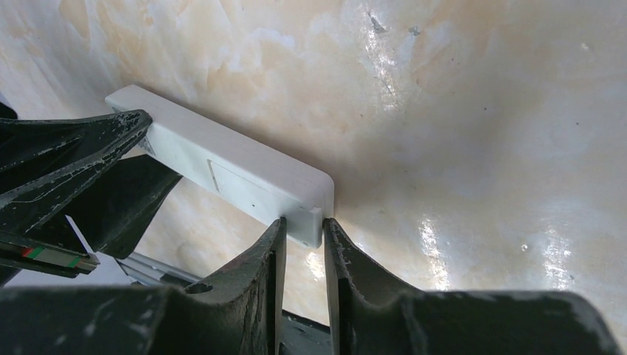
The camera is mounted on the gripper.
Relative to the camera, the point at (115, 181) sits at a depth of 20.0 cm.
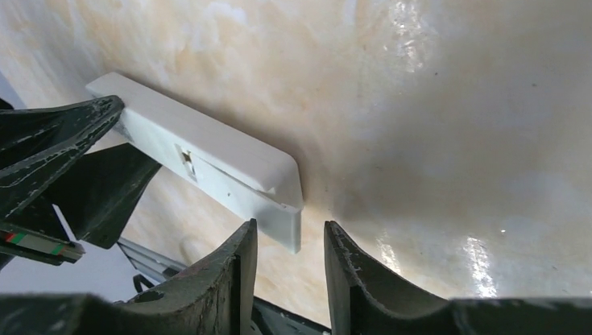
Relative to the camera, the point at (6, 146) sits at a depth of 17.8 cm.
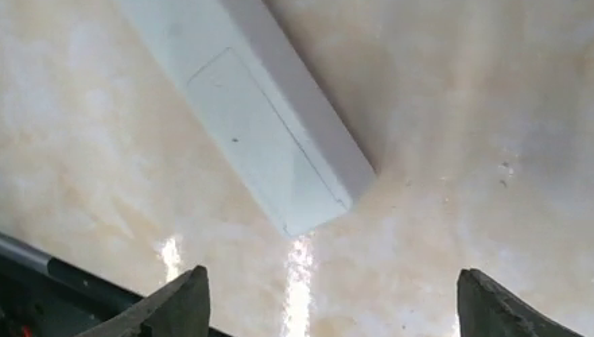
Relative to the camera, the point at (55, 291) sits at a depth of 31.2 cm.
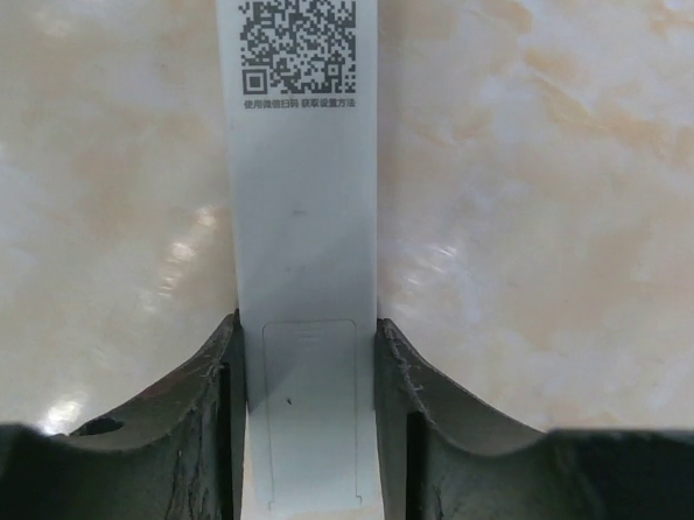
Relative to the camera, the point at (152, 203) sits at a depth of 13.9 cm.
